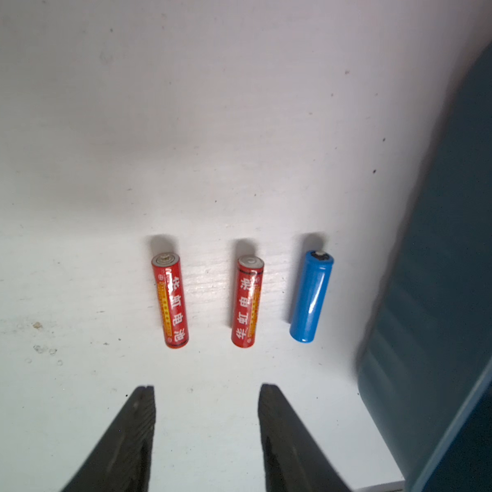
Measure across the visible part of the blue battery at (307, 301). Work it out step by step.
Physical size ≈ 5.0 cm
Opposite edges: (298, 341), (321, 250)
Size in pixels = √((321 - 298)² + (341 - 250)²) = 94 px
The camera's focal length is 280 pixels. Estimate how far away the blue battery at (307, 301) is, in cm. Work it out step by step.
Depth = focal length · physical size / size in pixels = 280 · 5.0 / 94 = 14.9 cm
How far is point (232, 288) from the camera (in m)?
0.148
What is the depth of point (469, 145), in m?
0.108
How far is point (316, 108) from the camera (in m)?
0.114
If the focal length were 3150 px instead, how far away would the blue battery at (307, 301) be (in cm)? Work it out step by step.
Depth = focal length · physical size / size in pixels = 3150 · 5.0 / 94 = 167.6 cm
